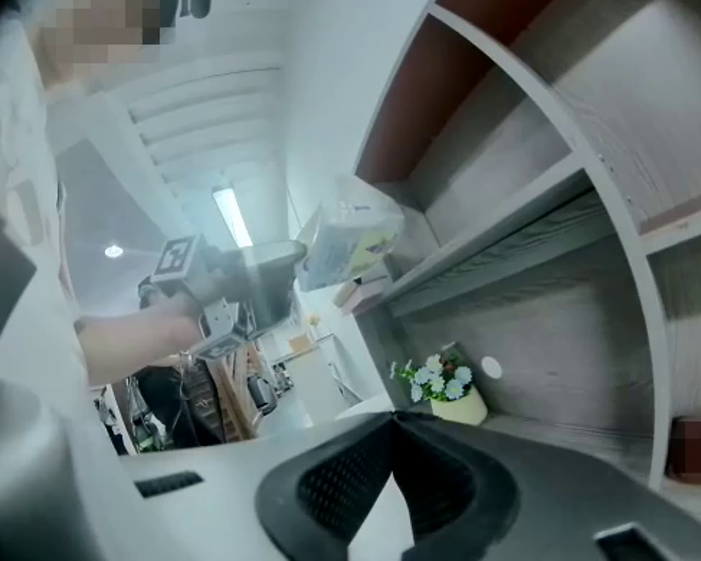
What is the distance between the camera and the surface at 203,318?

around 231mm

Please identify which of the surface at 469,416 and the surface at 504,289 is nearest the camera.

the surface at 504,289

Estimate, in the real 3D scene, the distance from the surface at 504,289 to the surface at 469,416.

around 273mm

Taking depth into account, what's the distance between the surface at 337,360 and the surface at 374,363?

around 1819mm

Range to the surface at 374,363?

around 608mm

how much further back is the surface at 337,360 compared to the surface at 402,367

around 1685mm

